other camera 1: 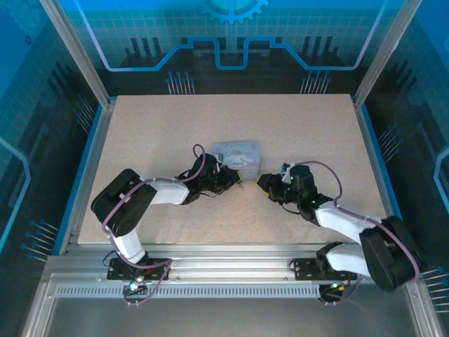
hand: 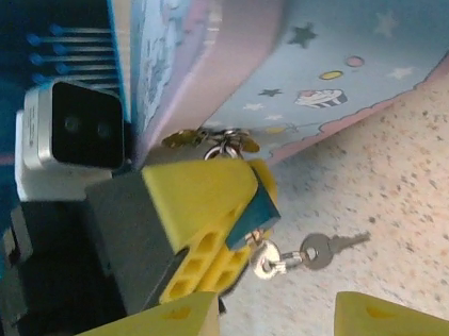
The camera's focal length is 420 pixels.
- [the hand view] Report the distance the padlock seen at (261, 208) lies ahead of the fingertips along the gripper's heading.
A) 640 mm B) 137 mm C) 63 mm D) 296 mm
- C
